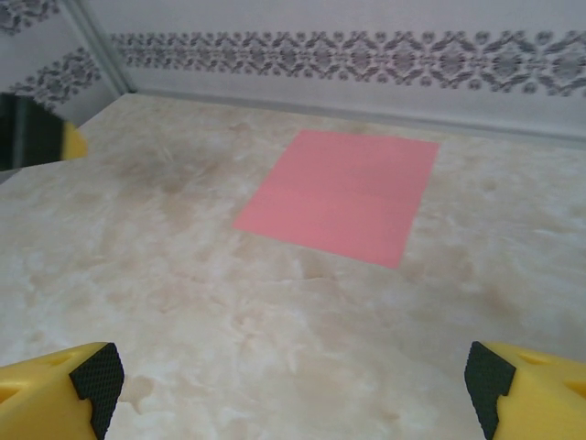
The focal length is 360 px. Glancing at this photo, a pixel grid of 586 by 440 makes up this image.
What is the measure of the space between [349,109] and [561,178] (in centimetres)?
29.5

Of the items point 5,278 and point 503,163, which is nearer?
point 503,163

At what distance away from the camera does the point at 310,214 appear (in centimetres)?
41.4

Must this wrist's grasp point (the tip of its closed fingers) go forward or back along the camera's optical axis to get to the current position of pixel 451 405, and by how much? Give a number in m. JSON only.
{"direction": "forward", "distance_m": 0.164}

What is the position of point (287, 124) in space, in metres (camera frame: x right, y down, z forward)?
(-0.008, -0.153, 0.552)

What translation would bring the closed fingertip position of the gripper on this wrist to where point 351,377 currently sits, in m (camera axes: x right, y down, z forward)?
(0.045, 0.087, 0.192)

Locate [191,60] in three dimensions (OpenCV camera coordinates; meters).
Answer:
(-0.187, -0.303, 0.662)

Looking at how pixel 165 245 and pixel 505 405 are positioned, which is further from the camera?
pixel 165 245

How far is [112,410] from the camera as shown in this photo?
3.56 inches

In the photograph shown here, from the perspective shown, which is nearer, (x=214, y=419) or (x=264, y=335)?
(x=214, y=419)

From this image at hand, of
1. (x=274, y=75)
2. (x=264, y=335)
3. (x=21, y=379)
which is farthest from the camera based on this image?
(x=274, y=75)

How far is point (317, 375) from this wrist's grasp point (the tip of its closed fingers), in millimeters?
219

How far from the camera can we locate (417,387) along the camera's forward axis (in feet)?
0.89

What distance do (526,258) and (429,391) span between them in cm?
15.3

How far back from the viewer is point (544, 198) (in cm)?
35.8

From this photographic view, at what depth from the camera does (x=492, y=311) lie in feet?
0.97

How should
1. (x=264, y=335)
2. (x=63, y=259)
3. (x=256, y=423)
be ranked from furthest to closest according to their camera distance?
(x=63, y=259) → (x=264, y=335) → (x=256, y=423)

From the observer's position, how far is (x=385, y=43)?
1.513ft

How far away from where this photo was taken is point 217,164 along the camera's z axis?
52.2 centimetres

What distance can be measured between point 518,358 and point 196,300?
0.33 meters

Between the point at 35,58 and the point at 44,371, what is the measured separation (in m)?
0.81

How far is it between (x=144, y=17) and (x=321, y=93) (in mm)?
367

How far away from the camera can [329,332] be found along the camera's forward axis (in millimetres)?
315

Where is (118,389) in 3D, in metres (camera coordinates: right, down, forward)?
(-0.046, 0.043, 0.094)

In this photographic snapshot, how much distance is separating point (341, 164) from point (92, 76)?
0.62 meters

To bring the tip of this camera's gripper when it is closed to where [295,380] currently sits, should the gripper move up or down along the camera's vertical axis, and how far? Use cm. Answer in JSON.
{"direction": "down", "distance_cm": 9.3}

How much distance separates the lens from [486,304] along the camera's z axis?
0.986 feet
